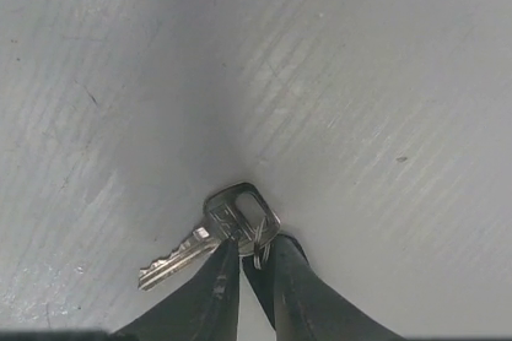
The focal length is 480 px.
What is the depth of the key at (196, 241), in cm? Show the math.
Physical size ≈ 4.8 cm
Edge pixels: (140, 270), (267, 207)
Apparent size = √((267 - 140)² + (270 - 207)²) = 142 px
Distance from the camera = focal length × physical size / apparent size = 480 × 4.8 / 142 = 16.2 cm
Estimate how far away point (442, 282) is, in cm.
18.8
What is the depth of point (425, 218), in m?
0.173
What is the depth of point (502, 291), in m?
0.195
